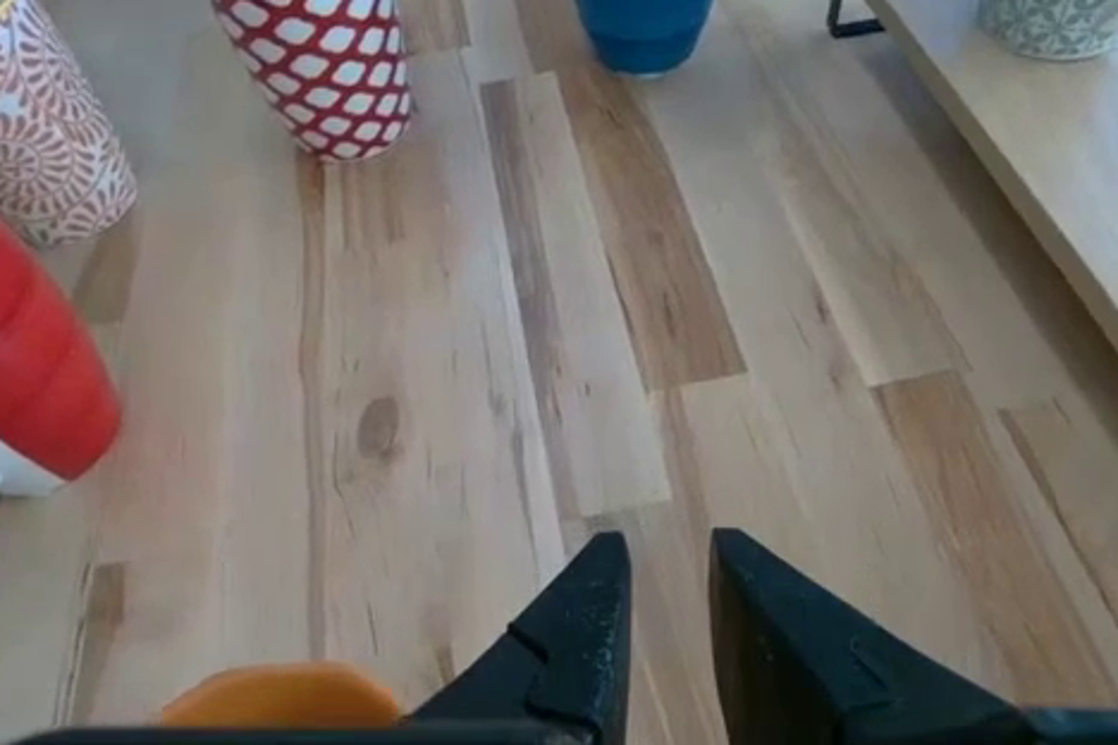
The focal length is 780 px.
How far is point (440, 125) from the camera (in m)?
0.422
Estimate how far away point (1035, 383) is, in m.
0.308
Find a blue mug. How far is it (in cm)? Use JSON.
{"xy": [648, 39], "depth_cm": 40.9}
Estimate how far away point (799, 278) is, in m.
0.346
